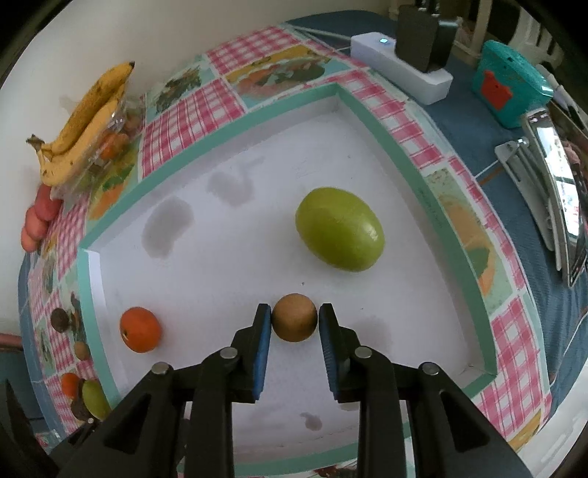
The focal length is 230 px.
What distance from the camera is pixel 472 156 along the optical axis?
0.445 ft

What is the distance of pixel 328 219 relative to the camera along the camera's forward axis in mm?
108

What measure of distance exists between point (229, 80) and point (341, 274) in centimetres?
25.6

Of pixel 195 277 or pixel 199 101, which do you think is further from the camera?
pixel 199 101

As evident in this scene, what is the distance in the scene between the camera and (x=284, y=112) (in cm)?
14.9

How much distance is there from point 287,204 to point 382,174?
2.77 inches

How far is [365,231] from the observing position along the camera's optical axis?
0.346 feet

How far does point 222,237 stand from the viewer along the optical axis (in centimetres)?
15.6

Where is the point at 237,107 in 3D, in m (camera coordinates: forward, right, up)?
(0.178, -0.052, 0.138)

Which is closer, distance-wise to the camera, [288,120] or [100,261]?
[288,120]

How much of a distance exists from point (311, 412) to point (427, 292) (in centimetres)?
10.8

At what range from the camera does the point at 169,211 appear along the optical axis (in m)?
0.171

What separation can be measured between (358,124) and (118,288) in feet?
0.837

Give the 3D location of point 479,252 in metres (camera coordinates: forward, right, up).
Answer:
(0.122, 0.135, 0.000)

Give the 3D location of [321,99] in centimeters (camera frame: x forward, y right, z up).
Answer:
(14.4, 2.2, 11.9)

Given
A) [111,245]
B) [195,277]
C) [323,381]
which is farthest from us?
[111,245]

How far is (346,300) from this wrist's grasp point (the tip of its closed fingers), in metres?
0.033

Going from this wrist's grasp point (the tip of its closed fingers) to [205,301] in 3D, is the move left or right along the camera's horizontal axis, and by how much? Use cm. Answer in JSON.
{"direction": "left", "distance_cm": 6.2}

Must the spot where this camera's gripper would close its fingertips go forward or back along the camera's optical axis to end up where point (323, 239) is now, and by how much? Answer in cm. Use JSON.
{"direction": "back", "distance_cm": 1.8}

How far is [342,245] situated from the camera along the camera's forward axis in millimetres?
108

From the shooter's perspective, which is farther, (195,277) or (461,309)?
(195,277)

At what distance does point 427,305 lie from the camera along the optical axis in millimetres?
122

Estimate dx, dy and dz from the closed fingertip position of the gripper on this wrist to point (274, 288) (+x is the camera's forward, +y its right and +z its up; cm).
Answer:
(1.3, -1.3, 1.4)

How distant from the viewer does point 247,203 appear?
0.157 m

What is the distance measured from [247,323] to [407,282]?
0.346ft

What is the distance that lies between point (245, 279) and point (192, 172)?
100 millimetres

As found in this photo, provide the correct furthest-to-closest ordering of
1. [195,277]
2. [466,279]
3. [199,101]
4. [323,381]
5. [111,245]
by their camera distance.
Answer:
[199,101], [111,245], [195,277], [323,381], [466,279]
